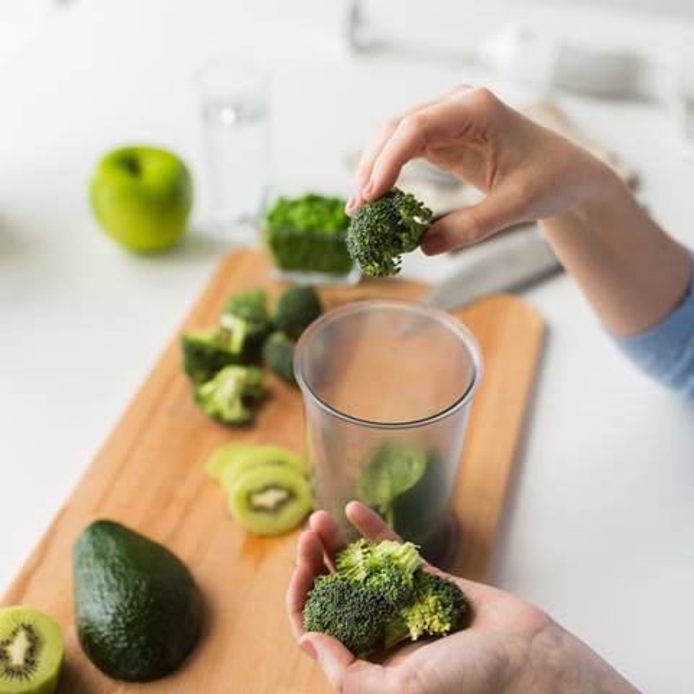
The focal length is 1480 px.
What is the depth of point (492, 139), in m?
0.81
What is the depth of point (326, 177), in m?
1.13
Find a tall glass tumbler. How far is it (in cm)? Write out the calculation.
Position in the image: (388, 414)
Edge pixels: (376, 301), (405, 538)
Apparent size = sqrt((405 - 376)**2 + (538 - 301)**2) = 239 px
True size ~ 13.8 cm
Distance from the camera = focal length * true size / apparent size = 1480 * 13.8 / 239 = 85.5 cm
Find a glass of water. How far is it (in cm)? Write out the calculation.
Position in the image: (236, 140)
Edge pixels: (232, 60), (239, 227)
Apparent size = sqrt((239 - 232)**2 + (227 - 60)**2) = 167 px
True size ~ 12.4 cm
Distance from the camera = focal length * true size / apparent size = 1480 * 12.4 / 167 = 109.9 cm
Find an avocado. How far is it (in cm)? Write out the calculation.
Position in the image: (133, 603)
Edge pixels: (97, 521), (162, 675)
Apparent size = sqrt((162 - 97)**2 + (675 - 521)**2) = 167 px
True size ~ 8.9 cm
Distance from the camera = focal length * true size / apparent size = 1480 * 8.9 / 167 = 78.9 cm
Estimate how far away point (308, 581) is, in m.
0.77
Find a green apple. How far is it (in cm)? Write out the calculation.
Position in the image: (142, 197)
Edge pixels: (119, 148), (165, 247)
Apparent size = sqrt((165 - 119)**2 + (247 - 148)**2) = 109 px
True size ~ 7.5 cm
Distance from the camera = focal length * true size / apparent size = 1480 * 7.5 / 109 = 101.8 cm
